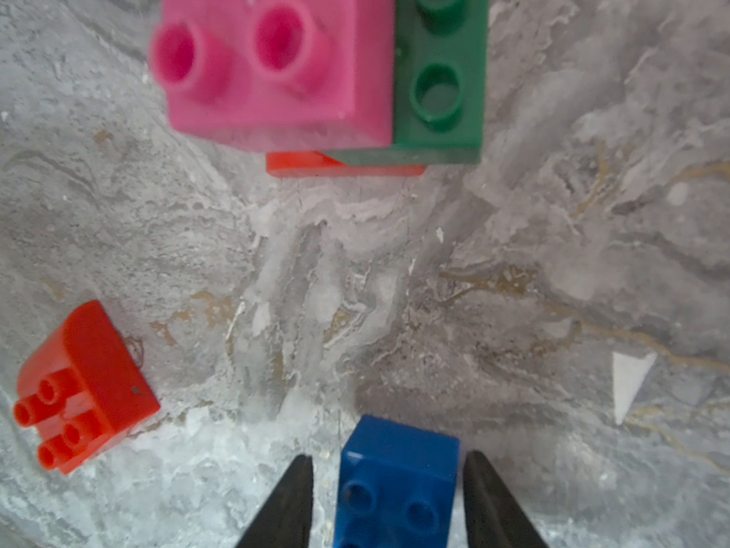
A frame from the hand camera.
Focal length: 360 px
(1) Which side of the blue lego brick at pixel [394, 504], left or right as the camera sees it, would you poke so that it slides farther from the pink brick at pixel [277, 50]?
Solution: left
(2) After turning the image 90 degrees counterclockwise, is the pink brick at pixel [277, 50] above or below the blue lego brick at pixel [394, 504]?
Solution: below
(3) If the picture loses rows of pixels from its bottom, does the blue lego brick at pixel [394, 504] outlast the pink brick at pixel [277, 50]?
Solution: no
